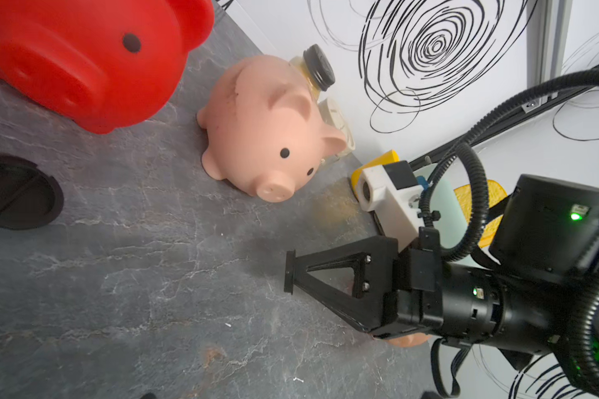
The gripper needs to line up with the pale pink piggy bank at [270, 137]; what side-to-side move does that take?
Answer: 0.5 in to the left
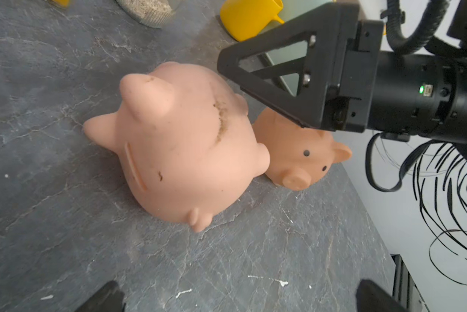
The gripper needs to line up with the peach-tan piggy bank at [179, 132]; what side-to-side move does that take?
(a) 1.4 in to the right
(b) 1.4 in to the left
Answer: b
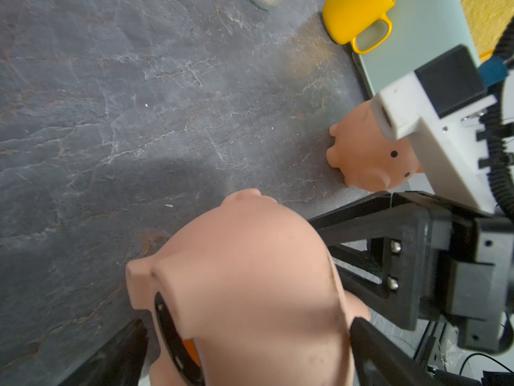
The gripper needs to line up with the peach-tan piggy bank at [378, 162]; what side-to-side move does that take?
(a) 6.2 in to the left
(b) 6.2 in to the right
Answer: b
